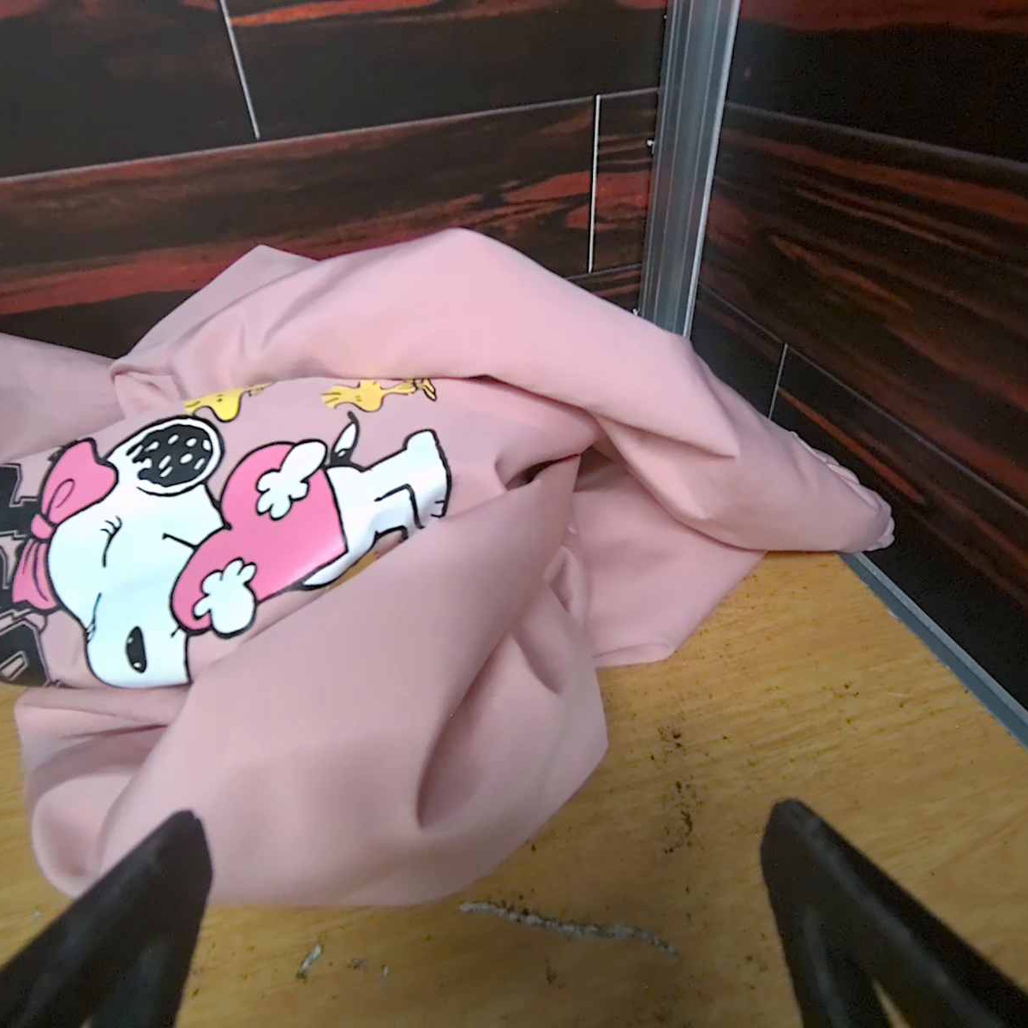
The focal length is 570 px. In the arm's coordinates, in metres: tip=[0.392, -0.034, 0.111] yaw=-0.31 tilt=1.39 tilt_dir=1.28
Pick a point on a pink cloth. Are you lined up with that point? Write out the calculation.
Pink cloth: pixel (379, 737)
Spot straight below the gripper: (502, 1024)
Gap right in the picture ≈ -0.024 m
Gap up in the picture ≈ 0.032 m
Picture right, in the arm's axes = (cos(yaw), sin(yaw)) = (cos(-0.31), sin(-0.31)) = (0.952, -0.305)
Picture up, in the arm's axes = (-sin(yaw), cos(yaw)) = (0.305, 0.952)
Move = gap right * picture right + gap up * picture up = -0.024 * (0.952, -0.305) + 0.032 * (0.305, 0.952) = (-0.013, 0.038) m
Goal = tip + move = (0.392, -0.034) + (-0.013, 0.038) = (0.379, 0.004) m
Length of the move = sqrt((-0.013)^2 + 0.038^2) = 0.040 m
Lined up (within 0.02 m)? 0.040 >= 0.02, so no
